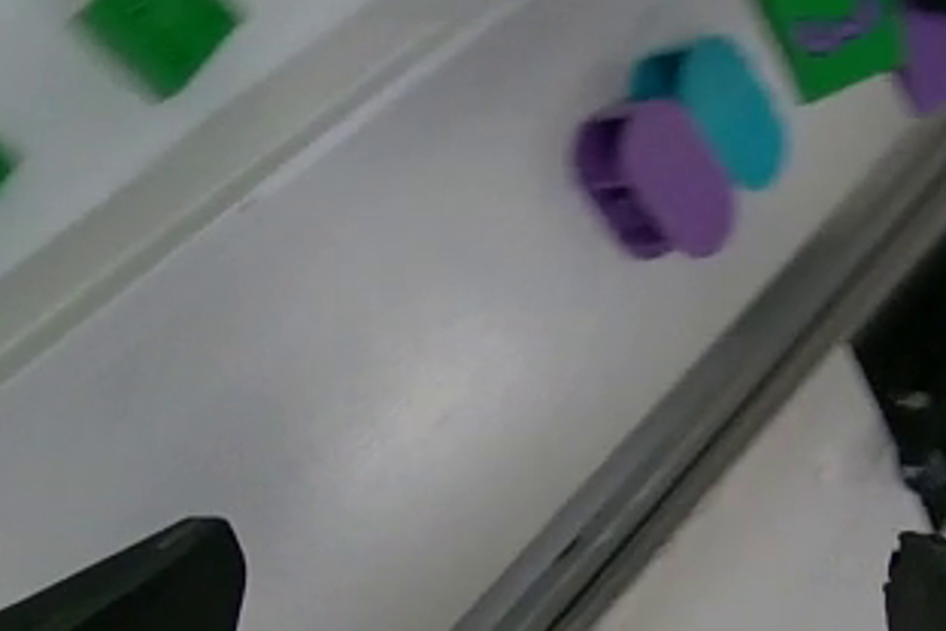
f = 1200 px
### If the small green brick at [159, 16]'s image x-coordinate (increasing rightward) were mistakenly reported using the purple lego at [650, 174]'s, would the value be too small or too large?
too large

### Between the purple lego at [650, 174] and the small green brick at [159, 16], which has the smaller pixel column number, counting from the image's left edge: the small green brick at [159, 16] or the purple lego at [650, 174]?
the small green brick

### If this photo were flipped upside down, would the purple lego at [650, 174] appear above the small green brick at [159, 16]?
yes

